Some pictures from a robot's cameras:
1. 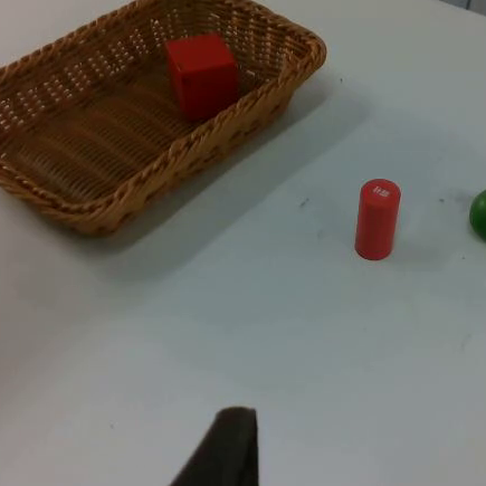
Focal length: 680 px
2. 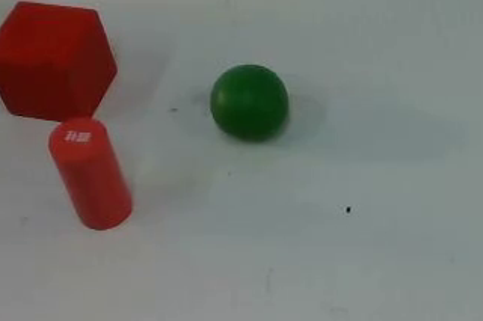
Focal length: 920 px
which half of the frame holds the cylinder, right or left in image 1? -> Right
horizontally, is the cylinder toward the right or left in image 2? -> Left
